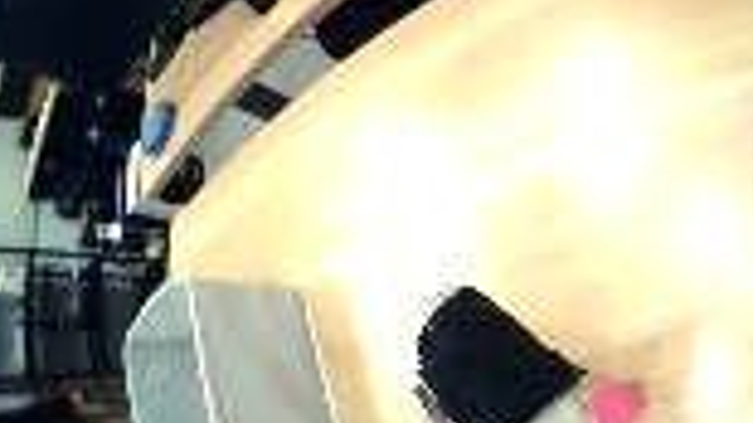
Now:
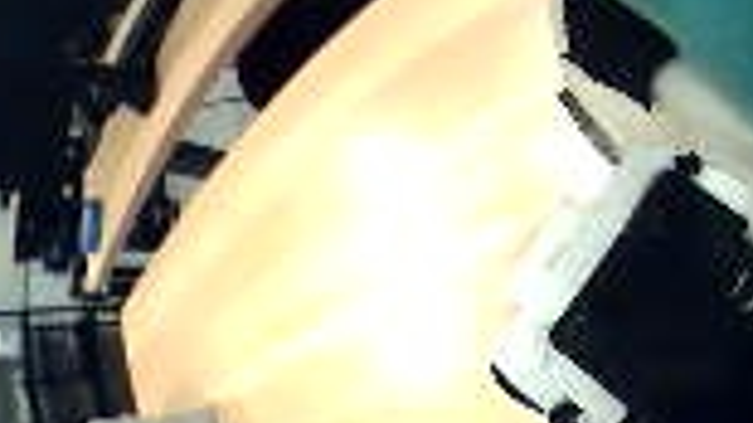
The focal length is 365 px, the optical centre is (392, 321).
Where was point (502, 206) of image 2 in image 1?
[644, 95]
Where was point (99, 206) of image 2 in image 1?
[173, 107]
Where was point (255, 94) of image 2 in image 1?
[342, 41]
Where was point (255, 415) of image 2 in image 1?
[353, 294]
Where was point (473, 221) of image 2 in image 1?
[621, 103]
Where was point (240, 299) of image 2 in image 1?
[358, 176]
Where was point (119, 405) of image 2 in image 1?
[114, 359]
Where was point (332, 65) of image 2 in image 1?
out of view
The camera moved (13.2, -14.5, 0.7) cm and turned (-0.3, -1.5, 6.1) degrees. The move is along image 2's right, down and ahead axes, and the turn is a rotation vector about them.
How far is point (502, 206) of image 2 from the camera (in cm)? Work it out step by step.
Same point in image 1: (644, 95)
Lens distortion: too large to triangulate
Estimated depth ≈ 23.2 cm
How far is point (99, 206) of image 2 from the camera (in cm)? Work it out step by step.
Same point in image 1: (173, 107)
Lens distortion: too large to triangulate
Estimated depth ≈ 59.4 cm
